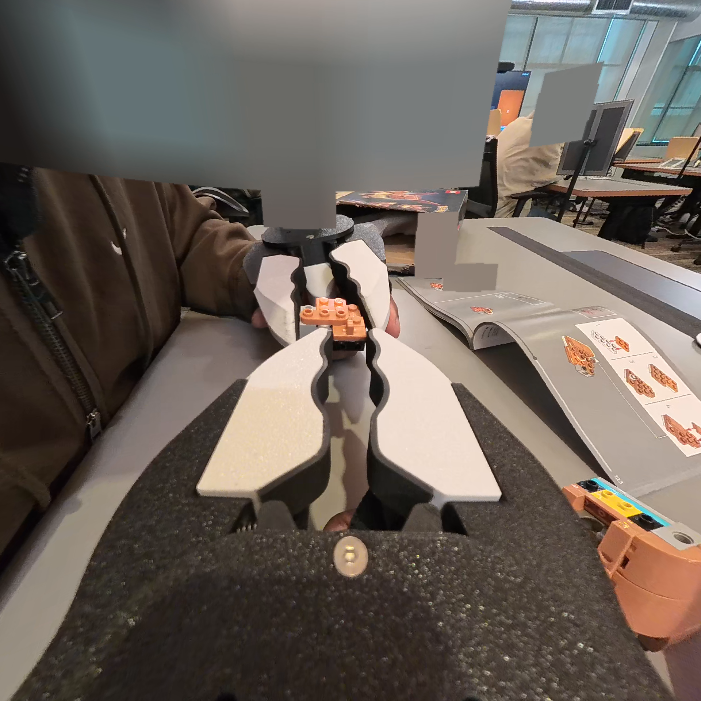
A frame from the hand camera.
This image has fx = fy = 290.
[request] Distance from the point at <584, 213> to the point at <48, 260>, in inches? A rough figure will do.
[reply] My estimate is 225 inches.
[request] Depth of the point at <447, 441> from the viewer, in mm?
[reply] I'd estimate 76 millimetres.
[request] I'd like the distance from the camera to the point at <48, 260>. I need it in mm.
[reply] The point at <48, 260> sits about 169 millimetres away.
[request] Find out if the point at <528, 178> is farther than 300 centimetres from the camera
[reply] no
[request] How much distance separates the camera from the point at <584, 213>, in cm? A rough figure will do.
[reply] Approximately 423 centimetres.
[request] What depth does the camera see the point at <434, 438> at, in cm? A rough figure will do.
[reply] 8 centimetres or so.
